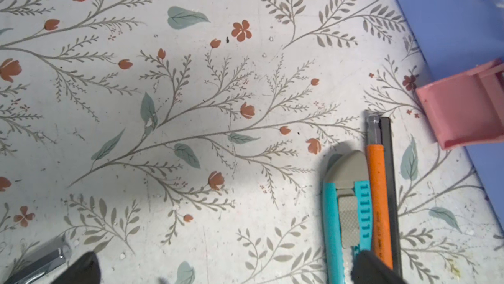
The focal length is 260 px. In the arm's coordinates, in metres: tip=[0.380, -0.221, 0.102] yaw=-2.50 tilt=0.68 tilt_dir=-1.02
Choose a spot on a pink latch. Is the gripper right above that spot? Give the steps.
Pink latch: pixel (469, 104)
Spot straight below the gripper: (214, 225)
Offset right in the picture ≈ 0.173 m
Offset up in the picture ≈ 0.075 m
Picture right, in the arm's axes = (cos(yaw), sin(yaw)) = (cos(-2.50), sin(-2.50)) = (-0.801, -0.598)
Picture up, in the arm's axes = (-sin(yaw), cos(yaw)) = (0.598, -0.801)
Move = offset right × picture right + offset up × picture up = 0.173 × (-0.801, -0.598) + 0.075 × (0.598, -0.801) = (-0.094, -0.164) m
Goal = tip + move = (0.380, -0.221) + (-0.094, -0.164) = (0.286, -0.385) m
Length of the move = √((-0.094)² + (-0.164)²) = 0.189 m
Lined up (within 0.02 m)? 0.189 ≥ 0.02, so no
